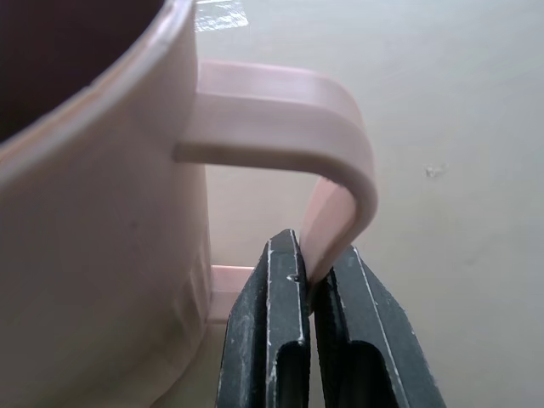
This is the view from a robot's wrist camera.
distance from camera to the spot at pixel (x=325, y=354), in millimeters? No need to be exact. Write numbers in words.
Answer:
sixty-nine millimetres
distance from camera to the spot at pixel (x=390, y=327), in millimeters? No need to be exact. Write numbers in words.
Answer:
sixty-two millimetres
distance from camera to the spot at pixel (x=363, y=293), in millimeters? No need to be exact. Write numbers in words.
Answer:
sixty-seven millimetres
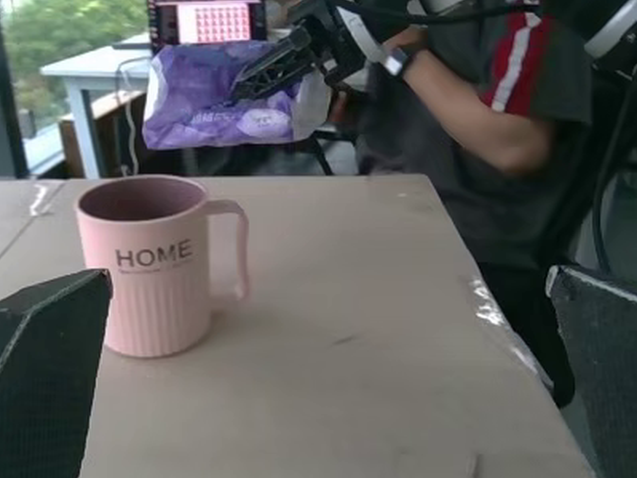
distance from camera to the spot at pixel (x=553, y=115), in millimeters? No need to be exact. Write numbers in words.
Answer:
nine hundred five millimetres
distance from camera to the spot at pixel (x=205, y=395), in millimeters? No need to be exact. Write numbers in words.
Answer:
three hundred fifty-seven millimetres
distance from camera to the spot at pixel (x=556, y=227), in millimeters? No need to be exact. Write numbers in words.
Answer:
one thousand sixteen millimetres
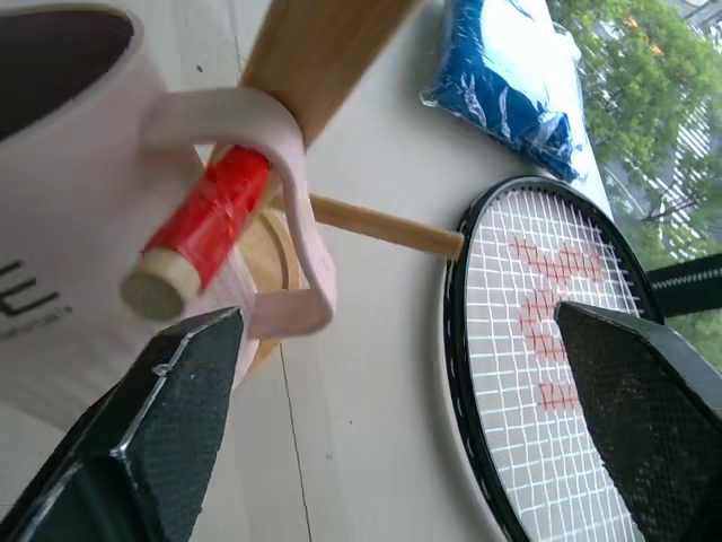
distance from camera to the spot at pixel (x=207, y=223), in millimeters? No need to be exact. Write numbers in words.
Answer:
eighty-nine millimetres
distance from camera to the spot at pixel (x=234, y=202), in millimeters? No need to be exact. Write numbers in words.
Answer:
ninety-six millimetres
distance from camera to the spot at pixel (x=81, y=150), in millimeters? No need to be exact. Write numbers in words.
Answer:
eighty-six millimetres
